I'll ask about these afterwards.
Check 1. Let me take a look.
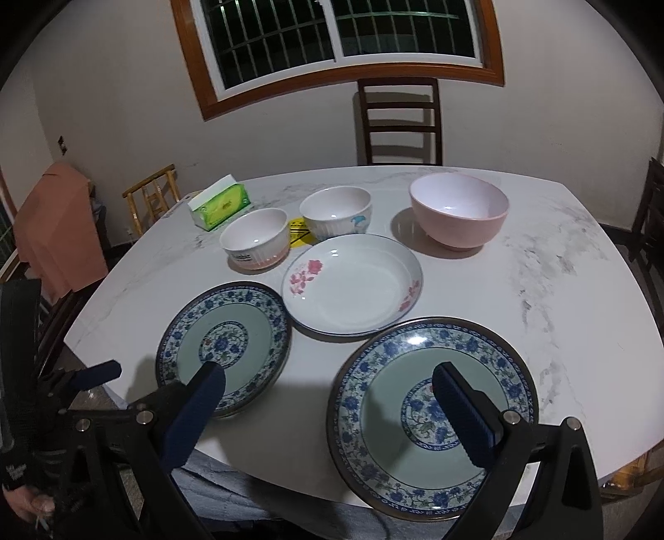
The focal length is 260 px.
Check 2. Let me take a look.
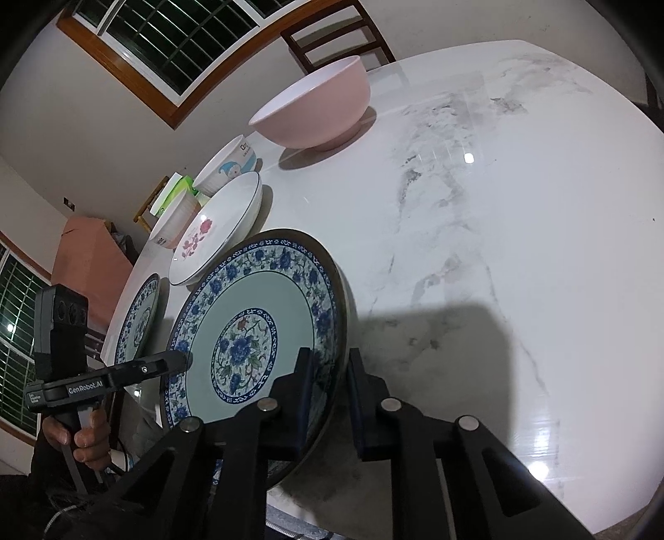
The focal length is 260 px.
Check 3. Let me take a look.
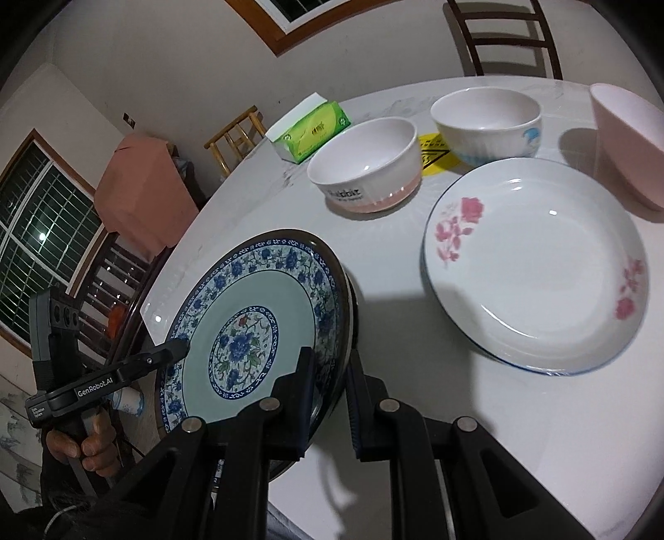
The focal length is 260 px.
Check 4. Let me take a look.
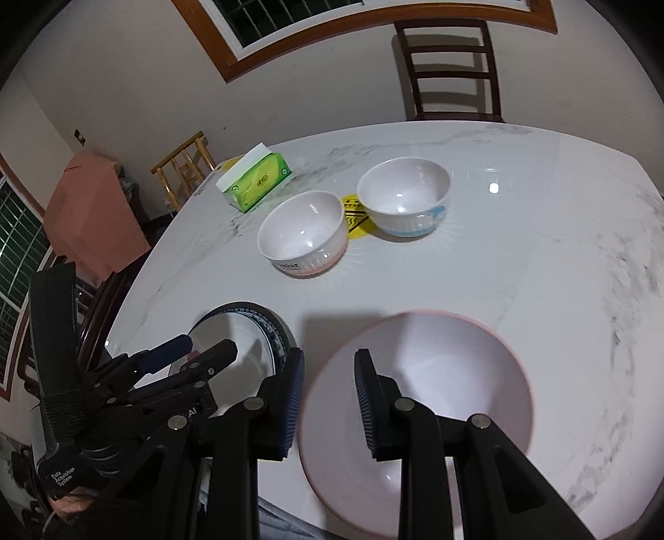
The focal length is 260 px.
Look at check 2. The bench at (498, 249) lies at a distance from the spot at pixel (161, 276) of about 20.2 in.
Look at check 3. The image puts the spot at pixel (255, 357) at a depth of 6.4 in.
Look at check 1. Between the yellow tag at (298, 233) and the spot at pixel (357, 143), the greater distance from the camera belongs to the spot at pixel (357, 143).
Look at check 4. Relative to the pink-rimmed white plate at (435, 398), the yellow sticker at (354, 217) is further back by 6.5 in.
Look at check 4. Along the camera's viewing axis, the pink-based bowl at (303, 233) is 14.0 in out.
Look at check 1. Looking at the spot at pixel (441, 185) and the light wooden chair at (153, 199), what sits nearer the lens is the spot at pixel (441, 185).
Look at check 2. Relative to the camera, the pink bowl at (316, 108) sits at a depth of 7.6 in.
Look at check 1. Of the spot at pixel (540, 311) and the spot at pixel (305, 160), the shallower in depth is the spot at pixel (540, 311).
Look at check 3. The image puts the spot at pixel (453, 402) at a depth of 5.0 in.
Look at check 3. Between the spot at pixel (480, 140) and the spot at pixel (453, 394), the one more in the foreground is the spot at pixel (453, 394).
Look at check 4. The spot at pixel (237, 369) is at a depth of 11.2 in.
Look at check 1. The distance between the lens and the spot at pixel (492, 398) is 7.4 in.
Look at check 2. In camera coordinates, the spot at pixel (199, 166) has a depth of 52.5 in.
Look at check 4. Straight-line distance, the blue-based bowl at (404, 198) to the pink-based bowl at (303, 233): 5.9 in.
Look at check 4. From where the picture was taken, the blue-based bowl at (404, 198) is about 12.9 in away.
